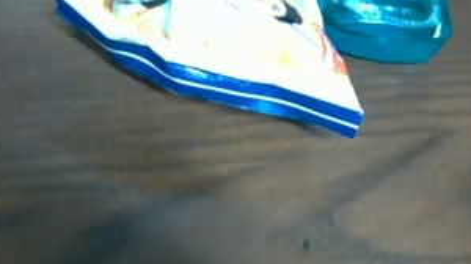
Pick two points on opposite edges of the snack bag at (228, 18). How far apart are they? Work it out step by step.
Actual size ≈ 11.8 cm
Edges: (63, 18), (321, 18)
Size in the image = 321 - 63 = 258 px
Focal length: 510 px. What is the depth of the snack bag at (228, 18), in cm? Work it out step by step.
Distance from the camera = focal length * actual size / size in the image = 510 * 11.8 / 258 = 23.3 cm
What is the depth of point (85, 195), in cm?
21.6
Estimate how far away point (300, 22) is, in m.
0.242
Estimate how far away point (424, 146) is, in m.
0.281
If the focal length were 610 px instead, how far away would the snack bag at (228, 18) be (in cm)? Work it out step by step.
Distance from the camera = focal length * actual size / size in the image = 610 * 11.8 / 258 = 27.9 cm
